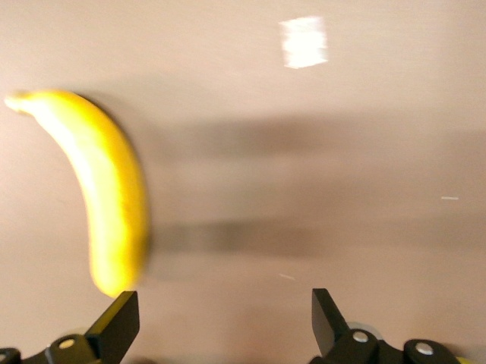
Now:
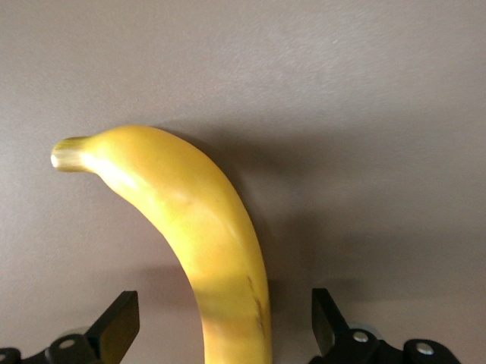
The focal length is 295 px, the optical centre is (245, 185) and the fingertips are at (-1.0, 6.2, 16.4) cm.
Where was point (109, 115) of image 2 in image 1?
[47, 78]
